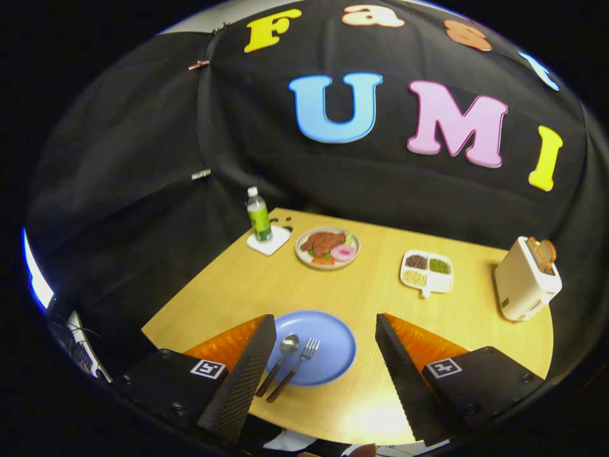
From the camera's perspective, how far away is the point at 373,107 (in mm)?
557

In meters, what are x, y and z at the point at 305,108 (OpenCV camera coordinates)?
(-0.013, -0.518, 0.660)

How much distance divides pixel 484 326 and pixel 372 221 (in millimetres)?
630

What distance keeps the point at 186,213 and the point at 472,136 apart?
1.281 meters

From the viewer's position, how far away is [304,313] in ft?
1.427

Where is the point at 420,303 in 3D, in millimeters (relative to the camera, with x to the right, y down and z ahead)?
(281, 211, 424)

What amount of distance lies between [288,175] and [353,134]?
35.1 centimetres

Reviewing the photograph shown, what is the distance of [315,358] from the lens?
0.339 m

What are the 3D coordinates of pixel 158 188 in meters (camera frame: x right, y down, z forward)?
(-0.702, -0.220, 0.792)

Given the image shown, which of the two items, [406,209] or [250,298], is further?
[406,209]

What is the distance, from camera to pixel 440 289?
0.438 metres

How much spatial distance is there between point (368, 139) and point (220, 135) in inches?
27.68

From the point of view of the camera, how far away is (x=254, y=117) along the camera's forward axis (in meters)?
0.774

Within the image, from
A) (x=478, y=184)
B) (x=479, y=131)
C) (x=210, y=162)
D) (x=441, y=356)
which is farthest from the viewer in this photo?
(x=210, y=162)

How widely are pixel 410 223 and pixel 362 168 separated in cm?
31.4

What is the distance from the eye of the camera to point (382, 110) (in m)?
0.553

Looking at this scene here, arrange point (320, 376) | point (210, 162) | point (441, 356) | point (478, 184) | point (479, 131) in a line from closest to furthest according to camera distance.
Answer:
point (441, 356), point (320, 376), point (479, 131), point (478, 184), point (210, 162)

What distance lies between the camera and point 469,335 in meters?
0.294

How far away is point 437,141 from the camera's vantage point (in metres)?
0.524

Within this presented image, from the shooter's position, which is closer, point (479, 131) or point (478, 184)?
point (479, 131)

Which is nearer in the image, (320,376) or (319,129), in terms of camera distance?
(320,376)

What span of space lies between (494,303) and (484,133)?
0.608 metres

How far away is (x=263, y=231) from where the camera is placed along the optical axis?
28.07 inches
